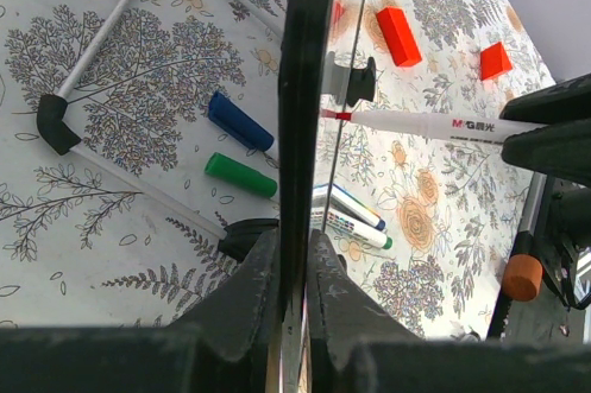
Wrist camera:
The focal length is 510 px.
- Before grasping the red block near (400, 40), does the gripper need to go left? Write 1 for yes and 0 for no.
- 0
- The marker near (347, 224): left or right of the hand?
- Right.
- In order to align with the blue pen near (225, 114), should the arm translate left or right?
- Left.
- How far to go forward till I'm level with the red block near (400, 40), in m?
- About 0.286 metres.
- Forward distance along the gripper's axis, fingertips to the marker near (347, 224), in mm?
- About 99 millimetres.
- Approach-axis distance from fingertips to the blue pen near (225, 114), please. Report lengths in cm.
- About 12.2 centimetres.
